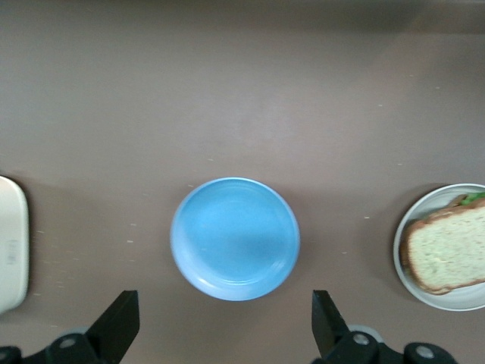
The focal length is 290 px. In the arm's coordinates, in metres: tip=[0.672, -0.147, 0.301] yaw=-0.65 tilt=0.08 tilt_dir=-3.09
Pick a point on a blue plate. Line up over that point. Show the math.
Blue plate: at (235, 234)
Where the gripper would land: (250, 198)
Offset right in the image ≈ -0.025 m
Offset up in the image ≈ -0.061 m
Image right, in the arm's axes = (cos(yaw), sin(yaw)) = (cos(-0.65), sin(-0.65)) = (0.796, -0.605)
Image up, in the arm's axes = (-sin(yaw), cos(yaw)) = (0.605, 0.796)
Move = offset right × image right + offset up × image up = -0.025 × (0.796, -0.605) + (-0.061) × (0.605, 0.796) = (-0.057, -0.033) m
New position = tip + move = (0.672, -0.147) + (-0.057, -0.033) = (0.615, -0.180) m
Length of the move = √((-0.057)² + (-0.033)²) = 0.066 m
Lined up to begin with (within 0.02 m)? 0.066 ≥ 0.02, so no
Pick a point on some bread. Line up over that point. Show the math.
Bread: at (442, 252)
Where the gripper would land: (250, 198)
Offset right in the image ≈ 0.277 m
Offset up in the image ≈ -0.075 m
Image right, in the arm's axes = (cos(yaw), sin(yaw)) = (cos(-0.65), sin(-0.65)) = (0.796, -0.605)
Image up, in the arm's axes = (-sin(yaw), cos(yaw)) = (0.605, 0.796)
Move = offset right × image right + offset up × image up = 0.277 × (0.796, -0.605) + (-0.075) × (0.605, 0.796) = (0.175, -0.227) m
New position = tip + move = (0.672, -0.147) + (0.175, -0.227) = (0.847, -0.374) m
Length of the move = √(0.175² + (-0.227)²) = 0.287 m
Lined up to begin with (within 0.02 m)? 0.287 ≥ 0.02, so no
